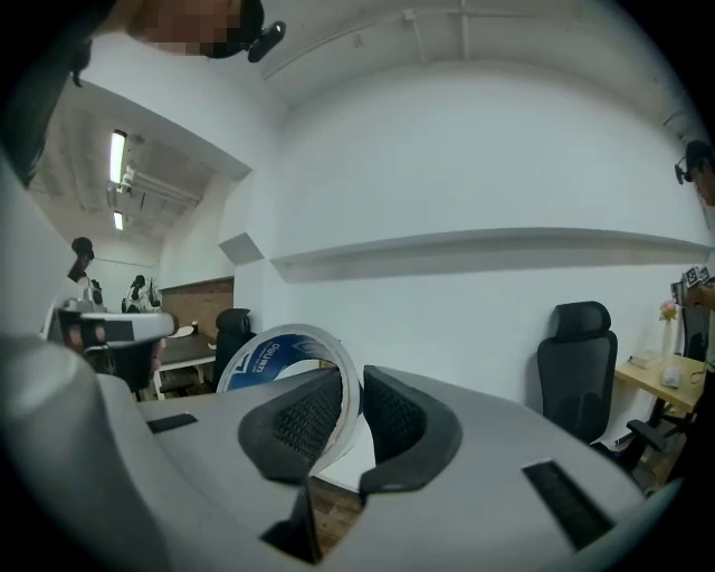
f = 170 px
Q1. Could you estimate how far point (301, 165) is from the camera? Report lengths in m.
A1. I'd estimate 1.000 metres.

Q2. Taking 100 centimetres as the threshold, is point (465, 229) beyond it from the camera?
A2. nope

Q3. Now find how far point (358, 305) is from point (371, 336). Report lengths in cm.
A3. Close to 18.1 centimetres.

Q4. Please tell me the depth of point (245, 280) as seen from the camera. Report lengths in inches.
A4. I'd estimate 40.4 inches.

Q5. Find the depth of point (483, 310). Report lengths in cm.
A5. Estimated at 66.7 centimetres.

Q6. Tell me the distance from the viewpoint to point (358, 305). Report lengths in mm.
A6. About 902 millimetres from the camera.

